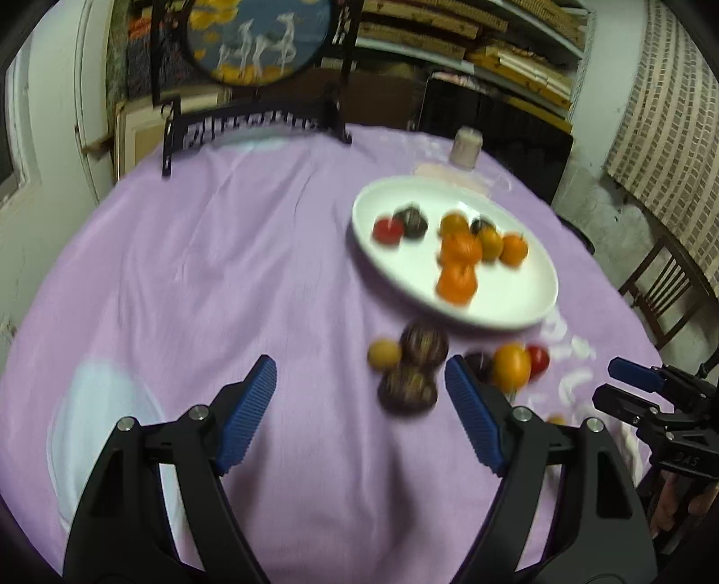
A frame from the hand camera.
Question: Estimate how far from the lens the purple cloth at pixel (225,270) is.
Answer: 236 mm

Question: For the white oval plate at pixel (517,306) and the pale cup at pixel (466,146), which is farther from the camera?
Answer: The pale cup

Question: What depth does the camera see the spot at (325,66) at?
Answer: 935 mm

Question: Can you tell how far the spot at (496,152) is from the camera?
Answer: 1161 mm

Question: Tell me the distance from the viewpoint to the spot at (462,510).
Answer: 127 mm

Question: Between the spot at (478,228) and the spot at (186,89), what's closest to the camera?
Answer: The spot at (478,228)

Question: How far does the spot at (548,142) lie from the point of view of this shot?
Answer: 1107 mm

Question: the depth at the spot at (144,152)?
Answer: 901 mm

